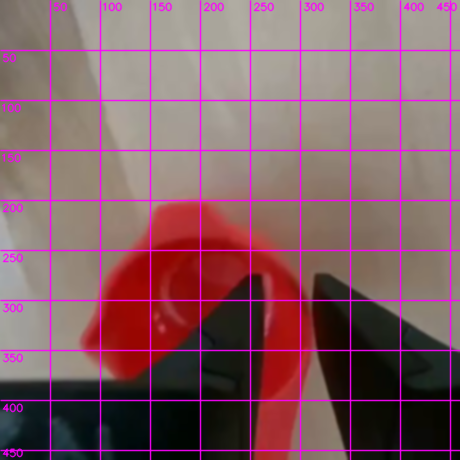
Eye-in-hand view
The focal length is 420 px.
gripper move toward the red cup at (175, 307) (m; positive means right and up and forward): [-0.03, -0.01, +0.01]
